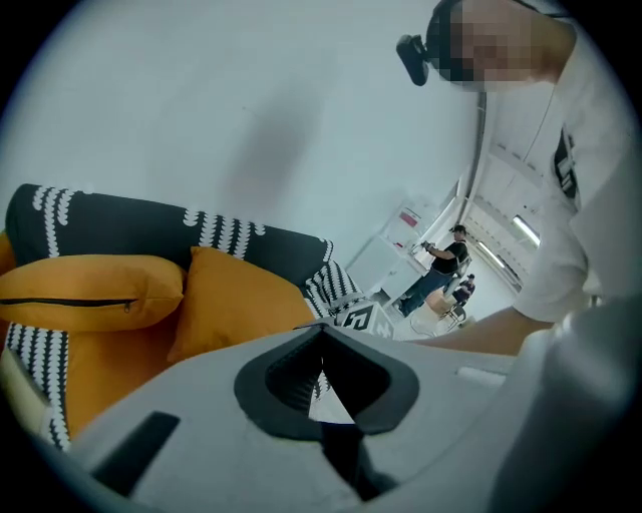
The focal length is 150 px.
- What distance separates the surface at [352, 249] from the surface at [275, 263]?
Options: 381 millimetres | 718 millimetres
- 718 millimetres
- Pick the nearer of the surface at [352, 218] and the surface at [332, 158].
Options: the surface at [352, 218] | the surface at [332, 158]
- the surface at [332, 158]
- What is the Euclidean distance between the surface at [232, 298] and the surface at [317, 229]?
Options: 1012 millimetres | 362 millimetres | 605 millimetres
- 605 millimetres
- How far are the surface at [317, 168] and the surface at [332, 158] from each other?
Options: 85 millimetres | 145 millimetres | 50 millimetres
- 85 millimetres
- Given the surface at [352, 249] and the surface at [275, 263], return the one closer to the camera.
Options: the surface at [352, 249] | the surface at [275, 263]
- the surface at [275, 263]
